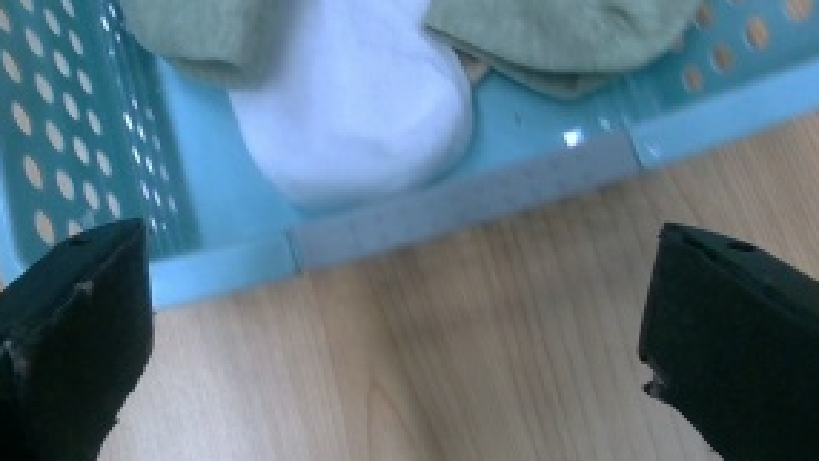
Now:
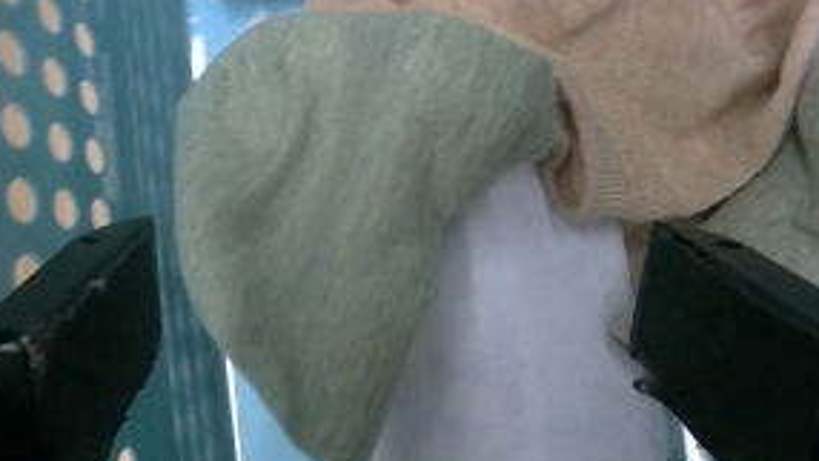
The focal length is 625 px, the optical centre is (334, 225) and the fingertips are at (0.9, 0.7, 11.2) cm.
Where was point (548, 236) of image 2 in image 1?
out of view
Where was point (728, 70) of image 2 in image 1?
out of view
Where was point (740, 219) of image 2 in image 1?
out of view
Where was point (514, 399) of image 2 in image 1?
[359, 65]
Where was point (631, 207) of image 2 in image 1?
out of view
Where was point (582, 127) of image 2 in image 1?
out of view
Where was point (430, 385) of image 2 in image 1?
[301, 59]
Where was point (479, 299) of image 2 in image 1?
[326, 6]
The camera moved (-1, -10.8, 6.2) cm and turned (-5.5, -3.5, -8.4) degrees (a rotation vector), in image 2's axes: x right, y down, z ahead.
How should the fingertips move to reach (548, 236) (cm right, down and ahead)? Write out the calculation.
Same point in image 1: out of view, so can't triangulate
Estimated depth ≈ 14.2 cm
Right of the camera = (x - centre x) × depth / focal length = (548 - 334) × 14.2 / 625 = 4.9 cm
Down from the camera = (y - centre y) × depth / focal length = (236 - 225) × 14.2 / 625 = 0.2 cm
From the fingertips = (right, down, depth) - fingertips = (4.9, 0.2, 14.2) - (0.9, 0.7, 11.2) = (4.0, -0.5, 3.0) cm
Would closing now pinch that exact spot? no
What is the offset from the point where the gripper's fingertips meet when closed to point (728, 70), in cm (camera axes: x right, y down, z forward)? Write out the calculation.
Same point in image 1: out of view, so can't triangulate
Estimated depth ≈ 13.9 cm
Right of the camera = (x - centre x) × depth / focal length = (728 - 334) × 13.9 / 625 = 8.8 cm
Down from the camera = (y - centre y) × depth / focal length = (70 - 225) × 13.9 / 625 = -3.4 cm
From the fingertips = (right, down, depth) - fingertips = (8.8, -3.4, 13.9) - (0.9, 0.7, 11.2) = (7.9, -4.1, 2.7) cm
Would closing now pinch that exact spot? no
